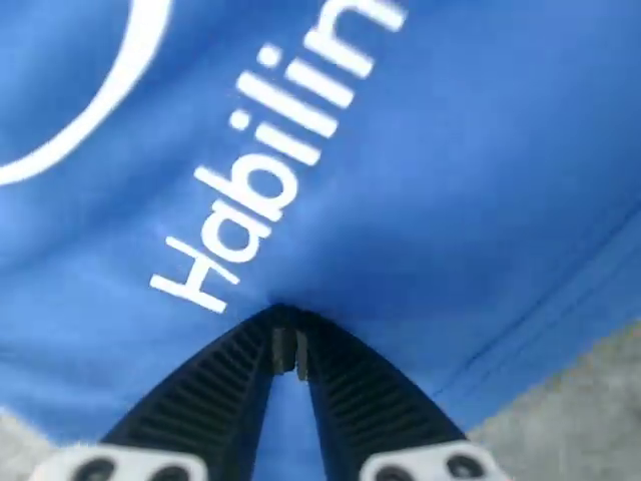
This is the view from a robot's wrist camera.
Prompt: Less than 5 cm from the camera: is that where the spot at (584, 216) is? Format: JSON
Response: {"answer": false}

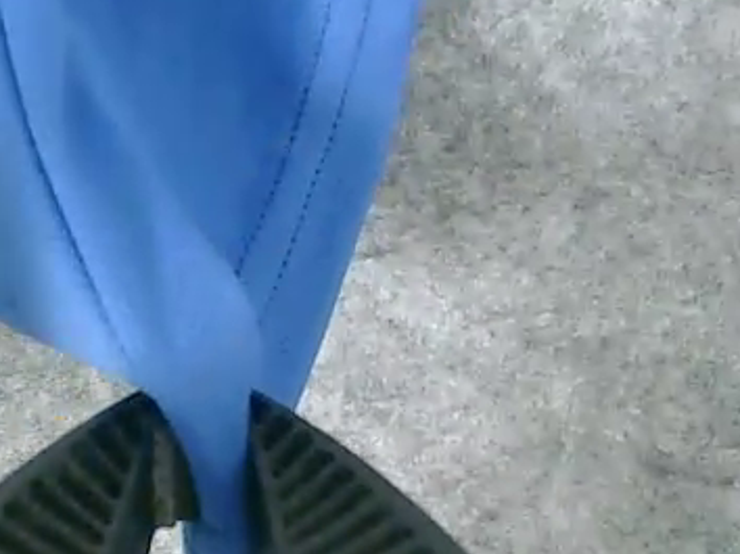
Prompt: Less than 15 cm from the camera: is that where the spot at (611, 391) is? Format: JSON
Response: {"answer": false}

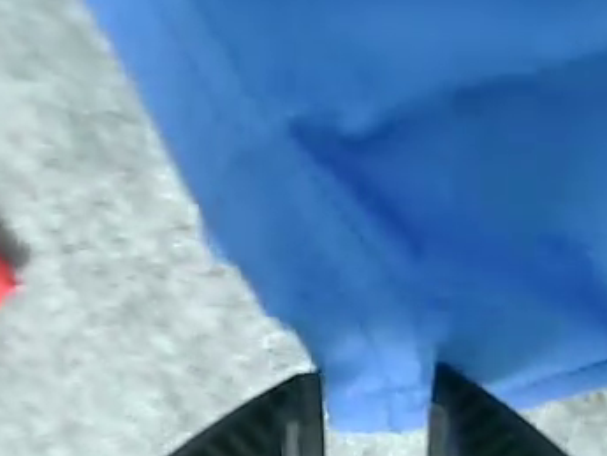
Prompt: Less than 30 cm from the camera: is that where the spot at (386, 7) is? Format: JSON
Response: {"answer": true}

